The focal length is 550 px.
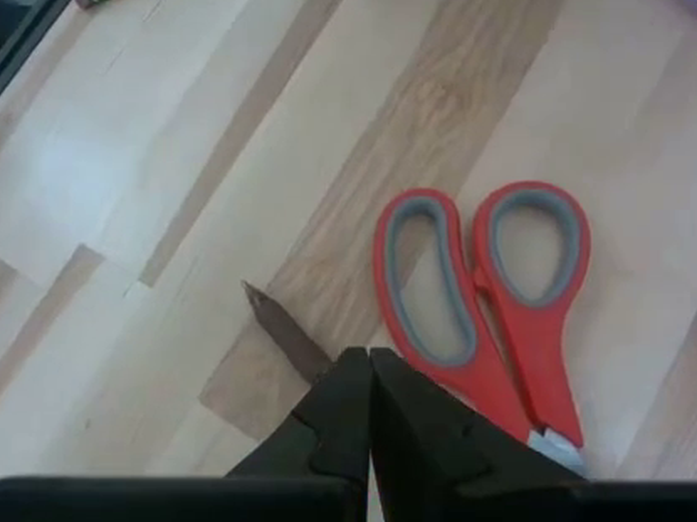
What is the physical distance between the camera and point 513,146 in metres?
0.213

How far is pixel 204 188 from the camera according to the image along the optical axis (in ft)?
0.761

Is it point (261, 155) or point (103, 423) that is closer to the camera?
point (103, 423)

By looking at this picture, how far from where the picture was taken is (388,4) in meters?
0.245

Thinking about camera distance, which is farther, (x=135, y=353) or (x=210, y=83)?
(x=210, y=83)

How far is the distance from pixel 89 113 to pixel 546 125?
20.7cm

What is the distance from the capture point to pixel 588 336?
0.186 metres

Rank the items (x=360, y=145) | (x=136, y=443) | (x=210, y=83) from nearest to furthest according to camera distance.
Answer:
(x=136, y=443), (x=360, y=145), (x=210, y=83)

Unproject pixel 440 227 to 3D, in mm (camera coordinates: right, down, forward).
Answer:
(33, -12, 202)

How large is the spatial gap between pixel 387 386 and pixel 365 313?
11.7cm

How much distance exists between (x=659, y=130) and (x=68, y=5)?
0.948 ft

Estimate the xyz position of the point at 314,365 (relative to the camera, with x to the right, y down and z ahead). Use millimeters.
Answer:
(-12, 37, 194)

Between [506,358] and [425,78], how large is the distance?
0.119 metres

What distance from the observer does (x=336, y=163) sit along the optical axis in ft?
0.735

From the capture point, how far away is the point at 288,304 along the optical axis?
0.209 m

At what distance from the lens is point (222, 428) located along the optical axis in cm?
19.8

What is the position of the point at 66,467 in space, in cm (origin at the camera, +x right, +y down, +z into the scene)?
(-11.1, 8.1, 20.4)

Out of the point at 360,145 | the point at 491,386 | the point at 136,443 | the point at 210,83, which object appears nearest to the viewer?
the point at 491,386

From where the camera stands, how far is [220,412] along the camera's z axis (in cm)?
20.0

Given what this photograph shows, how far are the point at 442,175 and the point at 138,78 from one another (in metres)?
0.155

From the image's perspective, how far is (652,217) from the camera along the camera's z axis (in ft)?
0.641

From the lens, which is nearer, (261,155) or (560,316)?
(560,316)

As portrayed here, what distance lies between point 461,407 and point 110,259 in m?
0.194
